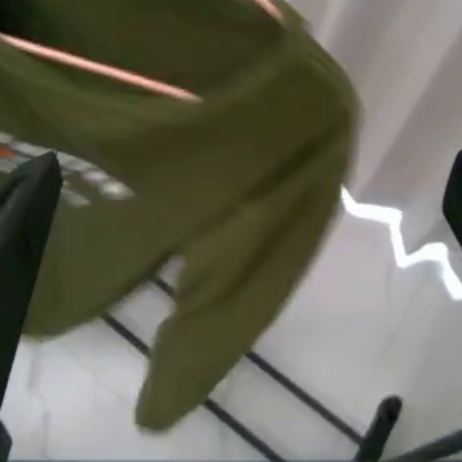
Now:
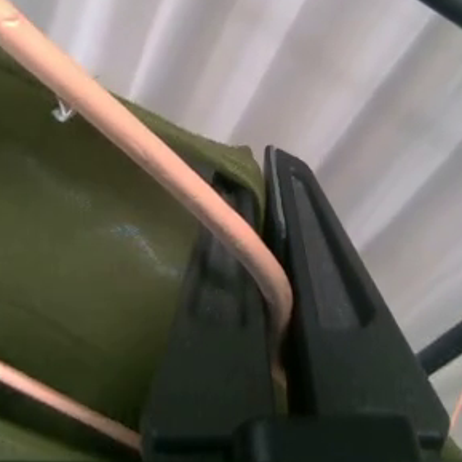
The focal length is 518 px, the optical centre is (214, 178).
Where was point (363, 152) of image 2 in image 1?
out of view
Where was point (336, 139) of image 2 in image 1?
out of view
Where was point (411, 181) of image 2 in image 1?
out of view
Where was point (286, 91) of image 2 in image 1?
out of view
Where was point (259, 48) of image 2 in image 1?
out of view
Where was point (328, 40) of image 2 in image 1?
out of view
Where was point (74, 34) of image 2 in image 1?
out of view
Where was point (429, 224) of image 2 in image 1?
out of view
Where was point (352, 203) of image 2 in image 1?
out of view
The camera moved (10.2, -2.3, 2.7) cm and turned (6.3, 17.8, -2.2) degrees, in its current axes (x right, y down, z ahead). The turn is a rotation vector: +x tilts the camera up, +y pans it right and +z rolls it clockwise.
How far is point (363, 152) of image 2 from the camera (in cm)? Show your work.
In image 1: out of view, so can't triangulate
Estimated depth: about 104.2 cm
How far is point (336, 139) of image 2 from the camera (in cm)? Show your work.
In image 1: out of view, so can't triangulate
Estimated depth: about 105.4 cm
